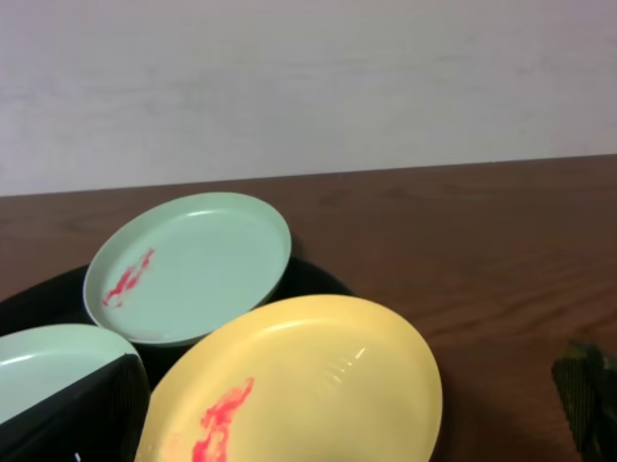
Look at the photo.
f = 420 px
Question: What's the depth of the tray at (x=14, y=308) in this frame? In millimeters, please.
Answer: 378 millimeters

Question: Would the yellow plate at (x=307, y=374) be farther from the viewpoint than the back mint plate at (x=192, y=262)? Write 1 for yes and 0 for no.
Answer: 0

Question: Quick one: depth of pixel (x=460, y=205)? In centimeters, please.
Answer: 48.5 centimeters

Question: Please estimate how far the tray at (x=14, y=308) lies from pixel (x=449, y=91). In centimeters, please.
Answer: 53.4 centimeters

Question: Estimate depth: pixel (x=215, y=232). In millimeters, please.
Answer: 429 millimeters

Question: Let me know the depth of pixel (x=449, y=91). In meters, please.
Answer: 0.541 meters

